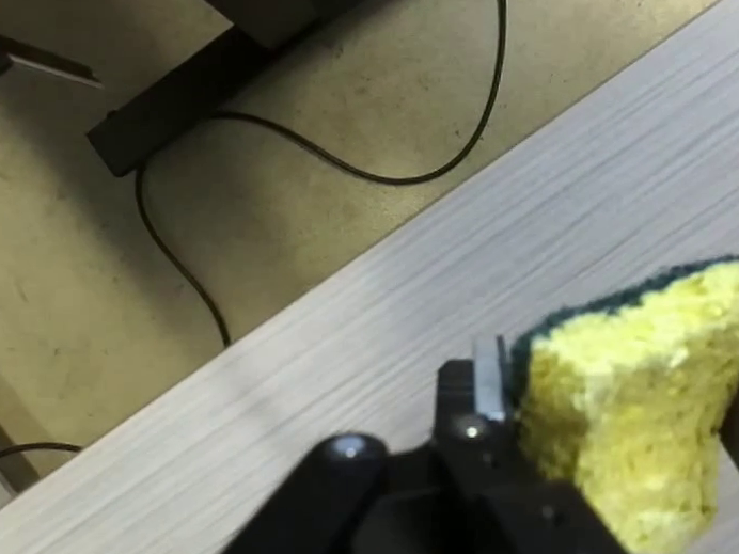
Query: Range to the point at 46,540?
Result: 220 mm
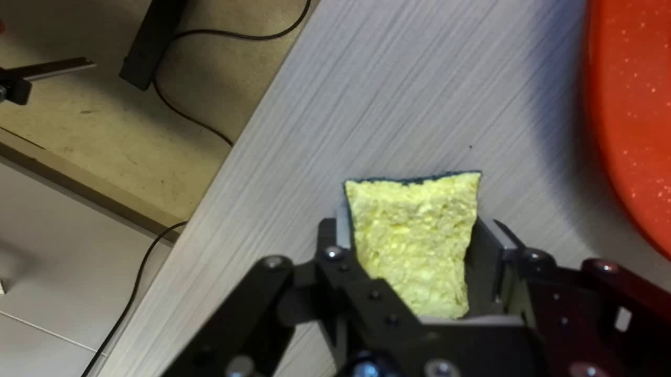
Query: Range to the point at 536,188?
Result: 162 mm
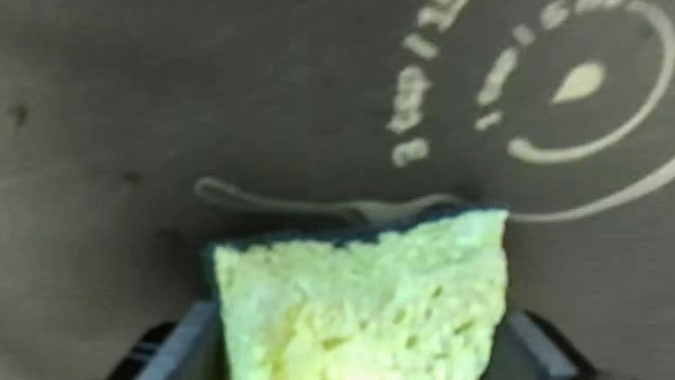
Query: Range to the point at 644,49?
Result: 150 mm
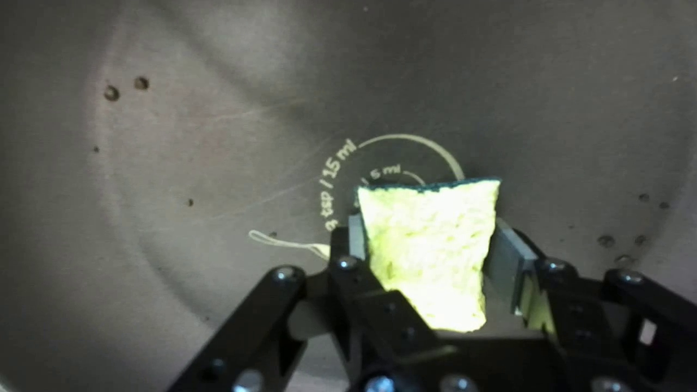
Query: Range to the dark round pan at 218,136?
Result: 153 mm
